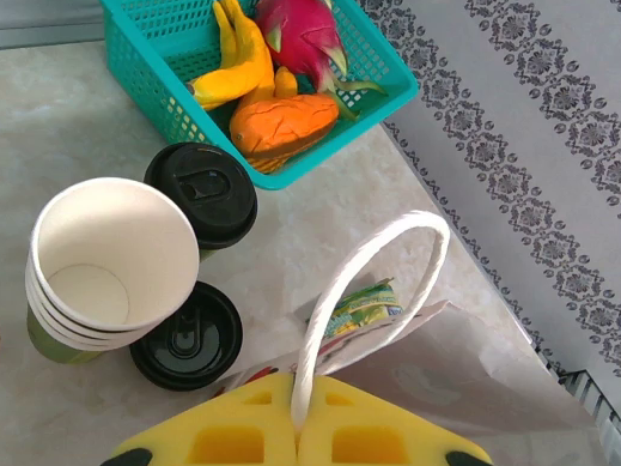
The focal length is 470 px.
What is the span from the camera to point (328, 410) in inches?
3.00

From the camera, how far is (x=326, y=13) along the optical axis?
57.8cm

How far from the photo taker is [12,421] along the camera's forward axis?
0.317 meters

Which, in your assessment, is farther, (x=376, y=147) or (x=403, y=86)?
(x=376, y=147)

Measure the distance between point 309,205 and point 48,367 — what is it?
32.6 cm

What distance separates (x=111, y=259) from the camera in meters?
0.328

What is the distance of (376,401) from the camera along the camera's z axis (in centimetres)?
8.0

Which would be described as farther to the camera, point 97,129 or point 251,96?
point 251,96

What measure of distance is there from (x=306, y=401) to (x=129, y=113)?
0.469m

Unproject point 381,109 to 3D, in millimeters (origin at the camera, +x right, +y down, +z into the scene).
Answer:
(82, -144, 550)

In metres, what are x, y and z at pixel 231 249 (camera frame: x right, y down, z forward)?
(-0.081, 0.017, 0.480)

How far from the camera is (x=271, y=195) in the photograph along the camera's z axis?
54.1 centimetres

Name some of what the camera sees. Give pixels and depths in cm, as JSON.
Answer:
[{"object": "takeout coffee", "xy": [204, 191], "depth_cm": 34.2}]

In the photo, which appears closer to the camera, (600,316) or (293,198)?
(293,198)

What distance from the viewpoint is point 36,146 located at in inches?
16.10

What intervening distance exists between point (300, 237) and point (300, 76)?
0.754ft

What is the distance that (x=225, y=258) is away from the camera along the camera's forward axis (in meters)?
0.472

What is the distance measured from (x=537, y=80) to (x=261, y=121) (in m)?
0.414
